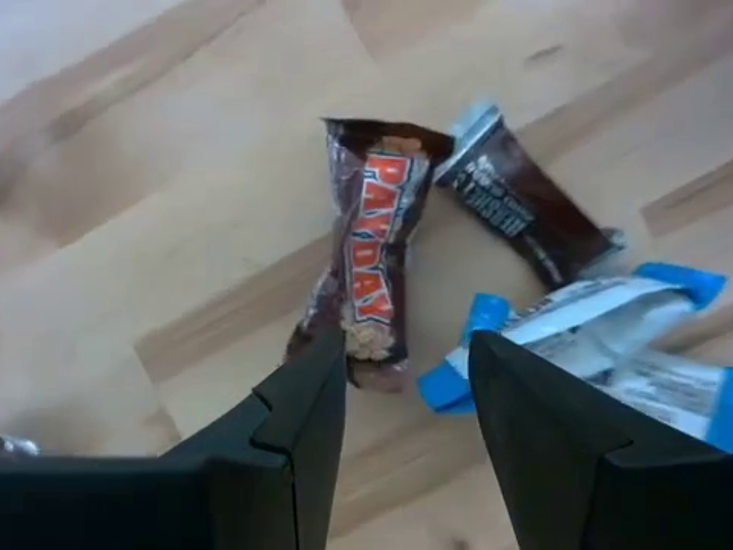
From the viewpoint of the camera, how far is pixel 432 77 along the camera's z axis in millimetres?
172

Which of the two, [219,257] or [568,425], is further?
[219,257]

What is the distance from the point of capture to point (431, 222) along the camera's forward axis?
0.175 meters

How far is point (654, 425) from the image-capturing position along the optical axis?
0.211ft

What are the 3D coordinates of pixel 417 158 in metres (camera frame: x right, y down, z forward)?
(0.015, -0.035, 0.147)

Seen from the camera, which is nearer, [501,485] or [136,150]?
[501,485]

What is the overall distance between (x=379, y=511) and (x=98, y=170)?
165 mm

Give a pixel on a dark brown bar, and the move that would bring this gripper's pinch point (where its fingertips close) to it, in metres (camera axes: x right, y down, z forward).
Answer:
[523, 210], offset (0.038, -0.039, 0.049)

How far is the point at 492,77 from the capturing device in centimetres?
17.0

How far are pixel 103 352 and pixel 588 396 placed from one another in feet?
0.587

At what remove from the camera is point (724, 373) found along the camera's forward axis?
157 millimetres

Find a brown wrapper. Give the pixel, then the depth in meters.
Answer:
[376,275], 0.150 meters

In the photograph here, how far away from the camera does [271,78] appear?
17.8cm

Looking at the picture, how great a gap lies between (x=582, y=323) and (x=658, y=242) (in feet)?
0.162

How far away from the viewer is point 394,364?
15.6 centimetres

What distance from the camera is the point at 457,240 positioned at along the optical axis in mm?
174

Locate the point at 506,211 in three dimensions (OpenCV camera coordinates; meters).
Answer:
(0.046, -0.021, 0.161)

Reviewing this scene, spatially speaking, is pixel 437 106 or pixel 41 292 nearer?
pixel 437 106

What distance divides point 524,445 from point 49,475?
0.065 meters
